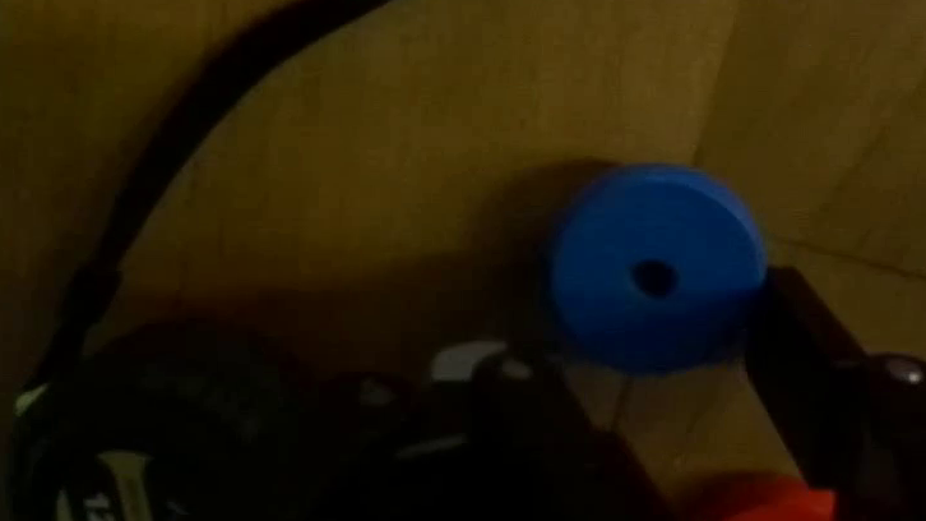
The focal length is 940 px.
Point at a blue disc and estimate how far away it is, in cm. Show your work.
Location: (654, 247)
Edge pixels: (607, 364), (701, 173)
Size in pixels = √((701 - 607)² + (364 - 173)²) = 213 px
Actual size ≈ 3.8 cm
Distance = focal length × actual size / size in pixels = 940 × 3.8 / 213 = 16.8 cm
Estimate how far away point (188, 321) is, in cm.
19.1
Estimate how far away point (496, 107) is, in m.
0.18
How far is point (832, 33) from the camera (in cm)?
16.3
